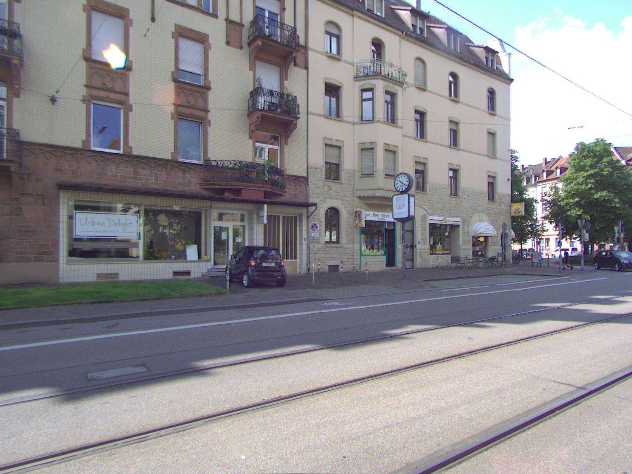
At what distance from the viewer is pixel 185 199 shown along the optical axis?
17267 mm

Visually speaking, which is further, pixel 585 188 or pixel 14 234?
pixel 585 188

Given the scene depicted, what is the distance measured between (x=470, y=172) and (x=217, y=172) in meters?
20.9

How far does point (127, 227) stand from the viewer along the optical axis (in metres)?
15.8

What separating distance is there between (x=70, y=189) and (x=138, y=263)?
146 inches

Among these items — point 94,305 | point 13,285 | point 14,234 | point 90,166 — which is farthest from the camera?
point 90,166

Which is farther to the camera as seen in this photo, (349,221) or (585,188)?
(585,188)

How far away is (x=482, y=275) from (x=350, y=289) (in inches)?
435

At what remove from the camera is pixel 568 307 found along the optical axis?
997cm

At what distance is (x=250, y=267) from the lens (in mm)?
14436

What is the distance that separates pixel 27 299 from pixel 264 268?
24.4ft

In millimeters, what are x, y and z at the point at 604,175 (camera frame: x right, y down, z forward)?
(31381, -6401, 43785)

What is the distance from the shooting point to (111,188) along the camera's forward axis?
1504 centimetres

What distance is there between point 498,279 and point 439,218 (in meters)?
8.23

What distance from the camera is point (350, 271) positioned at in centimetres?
2089

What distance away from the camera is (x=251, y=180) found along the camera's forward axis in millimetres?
19219

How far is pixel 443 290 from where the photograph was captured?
14836 mm

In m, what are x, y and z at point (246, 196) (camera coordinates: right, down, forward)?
(-3.27, -1.82, 18.08)

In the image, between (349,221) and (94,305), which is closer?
(94,305)

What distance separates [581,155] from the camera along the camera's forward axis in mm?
47087

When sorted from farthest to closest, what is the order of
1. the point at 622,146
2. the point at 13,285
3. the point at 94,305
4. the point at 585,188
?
the point at 622,146, the point at 585,188, the point at 13,285, the point at 94,305

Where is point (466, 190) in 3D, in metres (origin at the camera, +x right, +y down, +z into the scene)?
(11.51, -3.41, 30.30)

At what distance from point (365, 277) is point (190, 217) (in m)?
11.1
